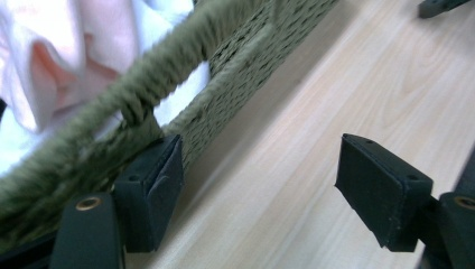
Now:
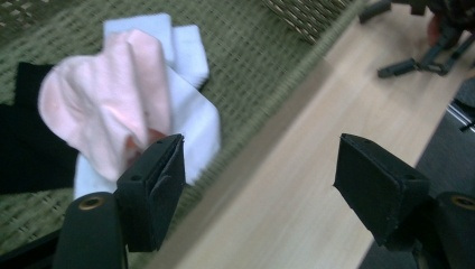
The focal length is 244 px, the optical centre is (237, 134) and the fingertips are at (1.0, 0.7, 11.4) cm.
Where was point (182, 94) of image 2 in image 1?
[155, 32]
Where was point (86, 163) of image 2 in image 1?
[11, 114]
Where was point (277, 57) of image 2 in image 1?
out of view
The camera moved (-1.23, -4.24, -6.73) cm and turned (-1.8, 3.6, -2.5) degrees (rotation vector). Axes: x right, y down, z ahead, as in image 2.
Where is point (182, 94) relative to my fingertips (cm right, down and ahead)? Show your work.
Match in image 1: (155, 32)
Lens distortion: small
Without the rotation = (155, 32) rotated by (1.8, -3.6, 2.5) degrees = (141, 16)
Disparity in y = 16 - 94 = -78 px
Pixels from centre = 16 - 134 = -118 px
Depth = (focal length * move down - pixels from centre * move ahead) / disparity = (244 * (-4.24) - (-118) * (-6.73)) / (-78) = (-1034.56 - 794.14) / (-78) = -1828.7 / (-78) = 23.4 cm
Right of the camera = (x - centre x) * depth / focal length = (182 - 237) * 23.4 / 244 = -5.3 cm
Down from the camera = (y - centre y) * depth / focal length = (94 - 134) * 23.4 / 244 = -3.8 cm
From the fingertips = (right, down, depth) - fingertips = (-5.3, -3.8, 23.4) - (1.0, 0.7, 11.4) = (-6.3, -4.5, 12.0) cm
Between the fingers? no
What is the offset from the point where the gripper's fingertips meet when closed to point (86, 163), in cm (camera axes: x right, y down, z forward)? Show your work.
Match in image 1: (11, 114)
Lens distortion: small
Without the rotation = (11, 114) rotated by (1.8, -3.6, 2.5) degrees = (-19, 94)
Disparity in x = -19 - 86 = -105 px
Pixels from centre = -19 - 237 = -256 px
Depth = (focal length * move right - pixels from centre * move ahead) / disparity = (244 * (-1.23) - (-256) * (-6.73)) / (-105) = (-300.12 - 1722.88) / (-105) = -2023 / (-105) = 19.3 cm
Right of the camera = (x - centre x) * depth / focal length = (86 - 237) * 19.3 / 244 = -11.9 cm
Down from the camera = (y - centre y) * depth / focal length = (163 - 134) * 19.3 / 244 = 2.3 cm
From the fingertips = (right, down, depth) - fingertips = (-11.9, 2.3, 19.3) - (1.0, 0.7, 11.4) = (-12.9, 1.6, 7.9) cm
Between the fingers? no
